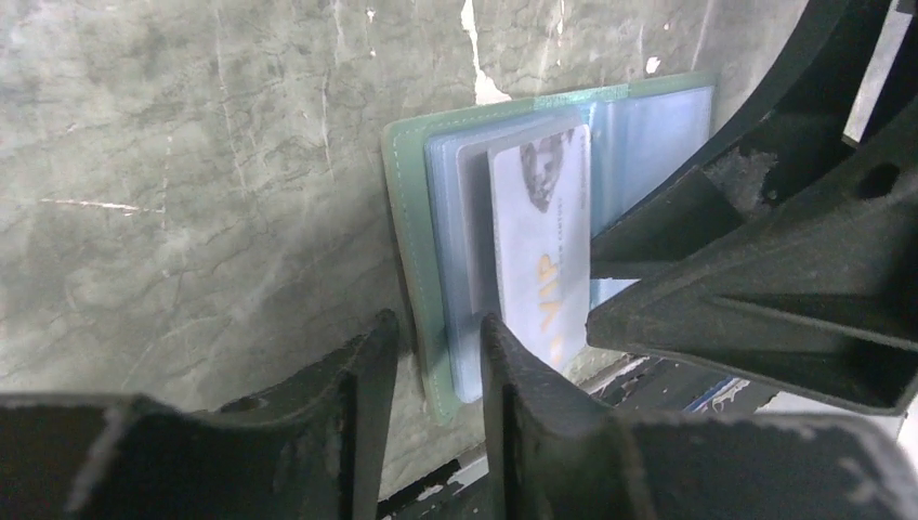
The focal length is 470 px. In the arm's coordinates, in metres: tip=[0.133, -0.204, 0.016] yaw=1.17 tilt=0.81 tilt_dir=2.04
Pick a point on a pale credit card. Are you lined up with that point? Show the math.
Pale credit card: at (540, 159)
Spot straight below the gripper: (431, 313)
Error right in the picture ≈ 0.029 m
Error up in the picture ≈ 0.049 m
Picture right, in the arm's axes = (cos(yaw), sin(yaw)) = (cos(1.17), sin(1.17)) = (0.390, 0.921)
Picture up, in the arm's axes = (-sin(yaw), cos(yaw)) = (-0.921, 0.390)
Move = error right × picture right + error up × picture up = 0.029 × (0.390, 0.921) + 0.049 × (-0.921, 0.390) = (-0.034, 0.046) m
Goal = tip + move = (0.133, -0.204) + (-0.034, 0.046) = (0.099, -0.158) m
Length of the move = √((-0.034)² + 0.046²) = 0.057 m
Lined up (within 0.02 m)? 0.057 ≥ 0.02, so no
